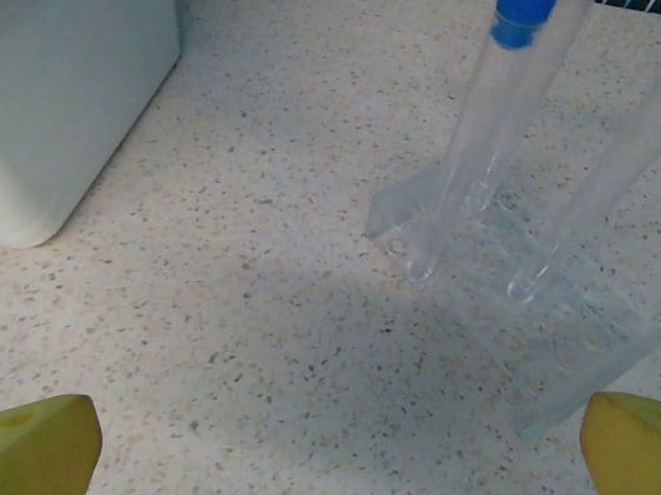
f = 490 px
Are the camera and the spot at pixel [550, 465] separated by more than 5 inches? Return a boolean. True
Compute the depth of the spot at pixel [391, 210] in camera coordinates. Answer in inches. 11.0 inches.
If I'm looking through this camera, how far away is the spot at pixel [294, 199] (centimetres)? 28.8 centimetres.
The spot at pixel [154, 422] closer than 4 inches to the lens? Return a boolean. False
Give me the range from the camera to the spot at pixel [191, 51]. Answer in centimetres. 35.2 centimetres.
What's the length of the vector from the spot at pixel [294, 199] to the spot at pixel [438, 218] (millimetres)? 101 millimetres.
